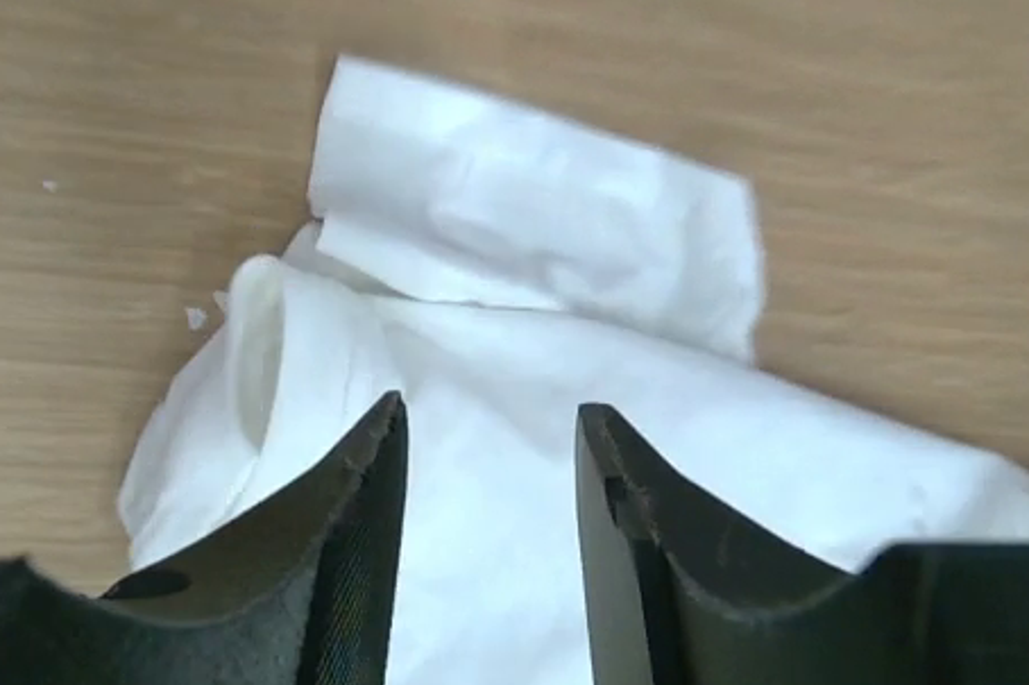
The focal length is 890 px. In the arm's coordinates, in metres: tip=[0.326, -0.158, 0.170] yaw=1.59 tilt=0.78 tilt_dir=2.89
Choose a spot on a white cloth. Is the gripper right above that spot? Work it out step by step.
White cloth: pixel (511, 266)
Where the gripper would land: (382, 303)
Offset right in the picture ≈ 0.047 m
Offset up in the picture ≈ 0.011 m
Picture right, in the arm's axes = (cos(yaw), sin(yaw)) = (cos(1.59), sin(1.59)) = (-0.019, 1.000)
Picture up, in the arm's axes = (-sin(yaw), cos(yaw)) = (-1.000, -0.019)
Move = offset right * picture right + offset up * picture up = 0.047 * (-0.019, 1.000) + 0.011 * (-1.000, -0.019) = (-0.012, 0.047) m
Goal = tip + move = (0.326, -0.158) + (-0.012, 0.047) = (0.314, -0.111) m
Length of the move = sqrt((-0.012)^2 + 0.047^2) = 0.049 m
Lined up (within 0.02 m)? 0.049 >= 0.02, so no
